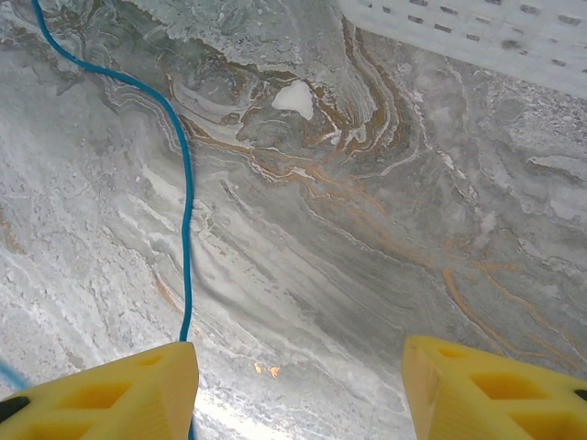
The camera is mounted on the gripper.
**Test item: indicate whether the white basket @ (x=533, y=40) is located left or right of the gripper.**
Pretty sure it's right.

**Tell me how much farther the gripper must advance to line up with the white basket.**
Close to 59 millimeters.

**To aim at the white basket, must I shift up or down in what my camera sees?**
That's a move up.

